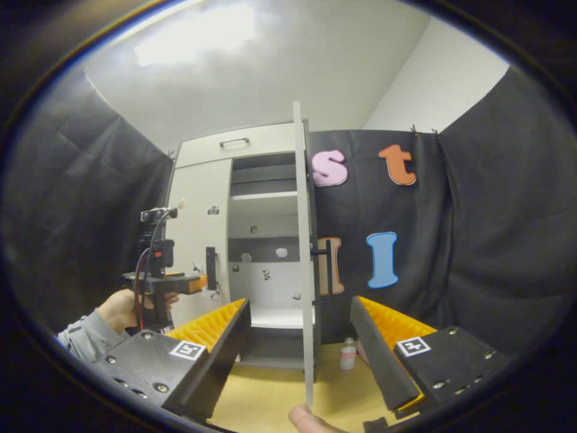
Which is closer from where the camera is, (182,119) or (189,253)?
(189,253)

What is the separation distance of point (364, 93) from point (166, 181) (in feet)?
7.599

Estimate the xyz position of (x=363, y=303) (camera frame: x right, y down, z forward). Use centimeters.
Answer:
(6.0, 7.9, 13.1)

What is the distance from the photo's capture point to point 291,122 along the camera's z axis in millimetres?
606

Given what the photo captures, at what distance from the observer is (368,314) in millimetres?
110

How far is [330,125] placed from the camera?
7.957 feet

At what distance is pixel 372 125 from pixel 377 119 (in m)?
0.181

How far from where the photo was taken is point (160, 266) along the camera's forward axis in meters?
0.279

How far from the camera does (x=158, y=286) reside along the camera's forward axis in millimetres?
242

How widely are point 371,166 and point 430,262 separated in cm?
65.3

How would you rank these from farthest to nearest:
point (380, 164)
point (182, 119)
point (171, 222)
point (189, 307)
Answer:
point (182, 119) → point (380, 164) → point (171, 222) → point (189, 307)

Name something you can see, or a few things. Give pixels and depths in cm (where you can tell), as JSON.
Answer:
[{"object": "wooden floor", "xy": [267, 397]}, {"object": "small bottle", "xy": [347, 353], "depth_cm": 48.3}]

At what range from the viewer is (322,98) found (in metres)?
1.872

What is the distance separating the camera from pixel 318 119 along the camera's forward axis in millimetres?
2310

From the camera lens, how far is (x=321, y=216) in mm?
886

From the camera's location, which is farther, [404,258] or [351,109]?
[351,109]

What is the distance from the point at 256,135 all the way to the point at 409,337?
0.686 meters

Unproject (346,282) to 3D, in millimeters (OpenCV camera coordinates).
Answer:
(268, 348, 816)
